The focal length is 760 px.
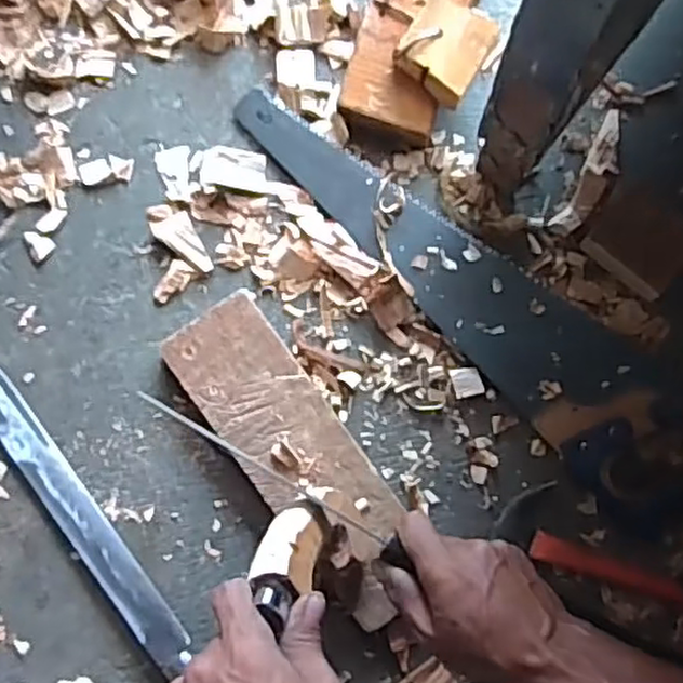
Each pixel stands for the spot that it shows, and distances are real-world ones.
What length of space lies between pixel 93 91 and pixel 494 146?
0.33m

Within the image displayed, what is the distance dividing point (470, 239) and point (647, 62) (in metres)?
0.22

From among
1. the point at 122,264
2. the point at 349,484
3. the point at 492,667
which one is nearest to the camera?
the point at 492,667

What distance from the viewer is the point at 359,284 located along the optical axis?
62.0cm

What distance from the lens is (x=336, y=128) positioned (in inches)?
25.37

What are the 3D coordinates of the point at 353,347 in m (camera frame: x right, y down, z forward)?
(0.011, 0.006, 0.623)

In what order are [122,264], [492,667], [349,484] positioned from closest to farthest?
[492,667], [349,484], [122,264]

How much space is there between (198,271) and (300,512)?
9.23 inches

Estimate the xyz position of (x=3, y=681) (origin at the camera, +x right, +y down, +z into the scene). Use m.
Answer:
(-0.258, 0.262, 0.593)

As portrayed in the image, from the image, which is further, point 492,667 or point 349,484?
point 349,484

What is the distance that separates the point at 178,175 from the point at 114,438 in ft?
0.71

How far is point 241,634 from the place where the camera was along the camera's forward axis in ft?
1.32

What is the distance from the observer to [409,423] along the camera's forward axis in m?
0.61

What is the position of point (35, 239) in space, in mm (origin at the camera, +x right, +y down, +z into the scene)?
(-241, -79, 642)

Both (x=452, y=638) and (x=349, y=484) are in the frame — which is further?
(x=349, y=484)

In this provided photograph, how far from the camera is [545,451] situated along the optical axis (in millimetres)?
599

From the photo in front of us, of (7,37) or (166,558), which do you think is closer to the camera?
(166,558)

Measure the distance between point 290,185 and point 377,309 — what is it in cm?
12.4

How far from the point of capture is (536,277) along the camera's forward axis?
24.43 inches

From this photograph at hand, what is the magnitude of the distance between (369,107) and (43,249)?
0.28 metres

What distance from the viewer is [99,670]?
1.946 feet

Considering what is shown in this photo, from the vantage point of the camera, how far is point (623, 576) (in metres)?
0.57

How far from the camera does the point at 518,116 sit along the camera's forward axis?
53.2 centimetres
